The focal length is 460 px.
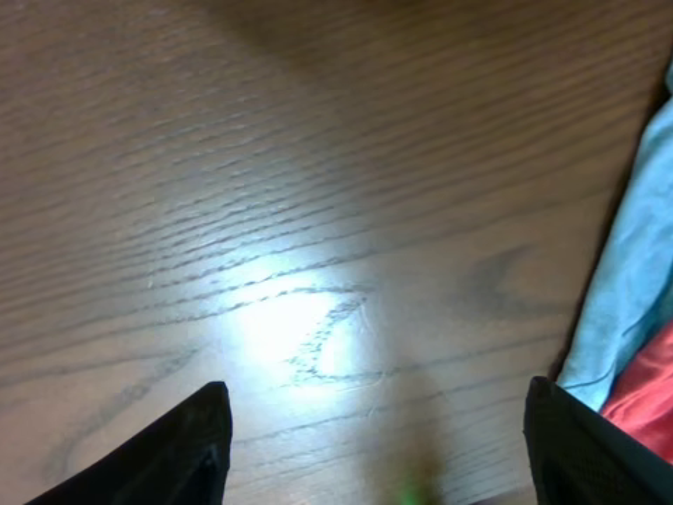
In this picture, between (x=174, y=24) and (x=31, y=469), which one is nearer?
(x=174, y=24)

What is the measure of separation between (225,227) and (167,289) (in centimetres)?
4.0

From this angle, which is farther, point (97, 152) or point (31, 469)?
point (31, 469)

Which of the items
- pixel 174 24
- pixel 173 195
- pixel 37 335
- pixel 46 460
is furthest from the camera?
pixel 46 460

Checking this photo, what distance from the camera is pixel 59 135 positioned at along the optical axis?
18.2cm

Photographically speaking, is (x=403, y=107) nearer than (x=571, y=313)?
Yes

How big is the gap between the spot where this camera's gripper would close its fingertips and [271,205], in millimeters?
121

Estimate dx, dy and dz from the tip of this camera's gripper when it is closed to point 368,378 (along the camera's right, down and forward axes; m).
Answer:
(0.009, 0.030, 0.140)

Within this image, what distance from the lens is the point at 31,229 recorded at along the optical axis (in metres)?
0.196

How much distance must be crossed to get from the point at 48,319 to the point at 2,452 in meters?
0.084

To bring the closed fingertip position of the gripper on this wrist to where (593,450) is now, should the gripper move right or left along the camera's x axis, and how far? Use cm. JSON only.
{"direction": "right", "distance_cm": 3.0}

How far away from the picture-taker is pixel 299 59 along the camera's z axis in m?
0.175

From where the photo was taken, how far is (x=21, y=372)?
0.729ft

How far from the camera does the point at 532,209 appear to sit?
0.203 metres

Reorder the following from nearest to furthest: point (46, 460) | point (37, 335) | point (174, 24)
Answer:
point (174, 24)
point (37, 335)
point (46, 460)

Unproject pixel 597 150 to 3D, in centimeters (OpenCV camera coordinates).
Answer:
(11.7, -4.6, 19.3)

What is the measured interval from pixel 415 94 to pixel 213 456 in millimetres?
149

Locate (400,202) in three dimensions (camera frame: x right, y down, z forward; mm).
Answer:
(28, -22, 199)

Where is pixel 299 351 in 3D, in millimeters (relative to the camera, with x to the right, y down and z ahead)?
(-18, 48, 226)

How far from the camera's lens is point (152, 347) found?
0.221 metres

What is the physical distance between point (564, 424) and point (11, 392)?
0.247 metres

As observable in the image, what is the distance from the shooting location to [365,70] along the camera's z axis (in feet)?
0.582

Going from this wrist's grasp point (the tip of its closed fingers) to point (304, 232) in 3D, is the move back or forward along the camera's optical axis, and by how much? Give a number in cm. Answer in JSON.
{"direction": "forward", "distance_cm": 10.7}

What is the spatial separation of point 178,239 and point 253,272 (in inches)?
1.35

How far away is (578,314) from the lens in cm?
22.6

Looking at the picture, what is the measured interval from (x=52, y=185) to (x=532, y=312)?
22.2 centimetres

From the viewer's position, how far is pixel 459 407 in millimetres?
245
